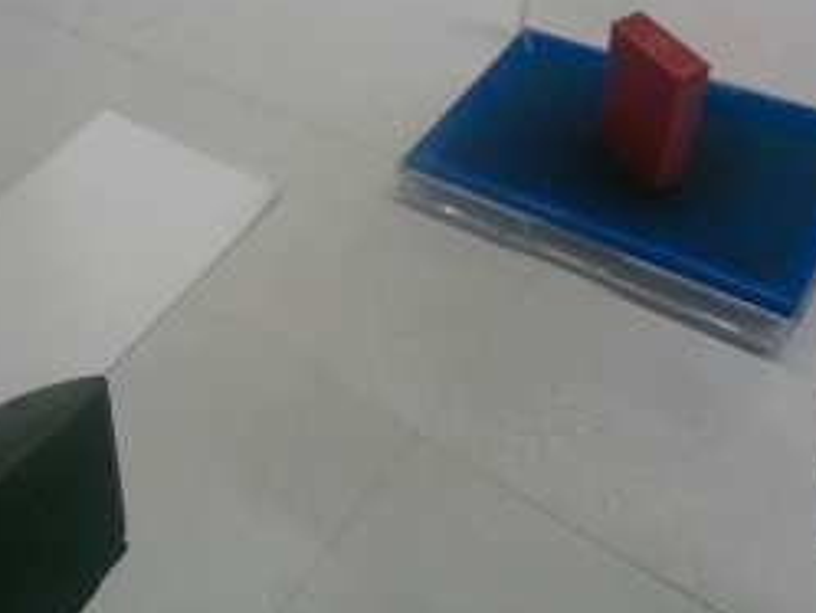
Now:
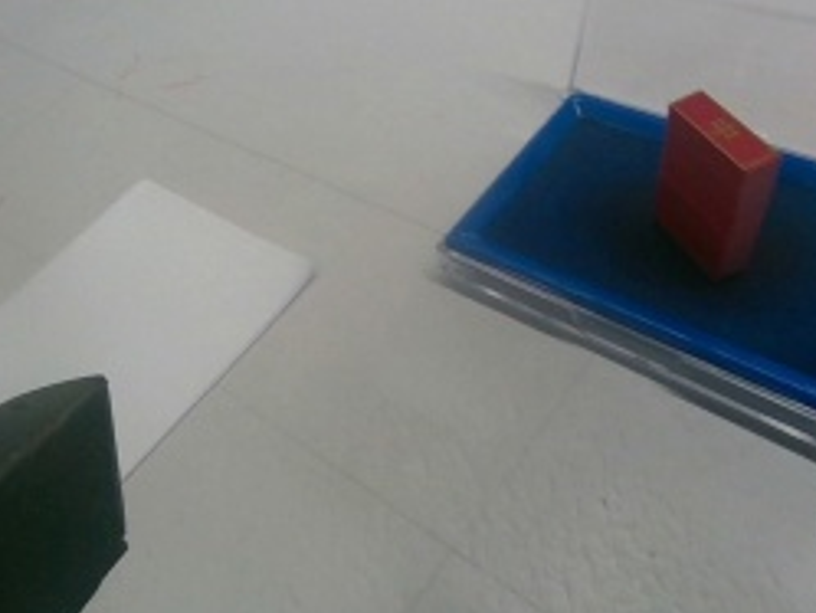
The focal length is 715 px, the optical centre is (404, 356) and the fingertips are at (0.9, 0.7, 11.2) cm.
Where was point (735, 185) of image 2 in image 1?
[670, 94]
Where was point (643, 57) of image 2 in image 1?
out of view
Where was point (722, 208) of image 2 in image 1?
[659, 118]
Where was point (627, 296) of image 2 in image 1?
[573, 206]
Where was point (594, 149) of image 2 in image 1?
[543, 79]
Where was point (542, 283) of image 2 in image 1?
[496, 196]
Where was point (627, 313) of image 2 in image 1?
[574, 220]
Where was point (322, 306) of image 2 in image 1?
[286, 225]
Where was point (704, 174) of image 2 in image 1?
[643, 86]
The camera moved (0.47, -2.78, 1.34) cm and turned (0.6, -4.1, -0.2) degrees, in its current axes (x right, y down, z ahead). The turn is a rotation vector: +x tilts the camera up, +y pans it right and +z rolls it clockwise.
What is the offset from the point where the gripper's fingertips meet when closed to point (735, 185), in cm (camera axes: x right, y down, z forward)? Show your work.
Same point in image 1: (670, 94)
Lens distortion: small
Corrected for the turn = (670, 94) rotated by (-0.6, 4.1, 0.2) degrees = (730, 96)
Parallax in y = 96 - 185 = -89 px
Pixels from centre = 96 - 356 = -260 px
Depth = (focal length * move down - pixels from centre * move ahead) / parallax = (715 * (-2.78) - (-260) * 1.34) / (-89) = (-1987.7 - (-348.4)) / (-89) = -1639.3 / (-89) = 18.4 cm
Right of the camera = (x - centre x) * depth / focal length = (735 - 404) * 18.4 / 715 = 8.5 cm
Down from the camera = (y - centre y) * depth / focal length = (185 - 356) * 18.4 / 715 = -4.4 cm
From the fingertips = (right, down, depth) - fingertips = (8.5, -4.4, 18.4) - (0.9, 0.7, 11.2) = (7.6, -5.1, 7.2) cm
Between the fingers? no
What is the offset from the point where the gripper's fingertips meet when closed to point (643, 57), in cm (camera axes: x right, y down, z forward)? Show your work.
Same point in image 1: out of view, so can't triangulate
Depth by eye ~ 29.2 cm
Right of the camera = (x - centre x) * depth / focal length = (643 - 404) * 29.2 / 715 = 9.8 cm
Down from the camera = (y - centre y) * depth / focal length = (57 - 356) * 29.2 / 715 = -12.2 cm
From the fingertips = (right, down, depth) - fingertips = (9.8, -12.2, 29.2) - (0.9, 0.7, 11.2) = (8.9, -12.9, 18.0) cm
Between the fingers? no
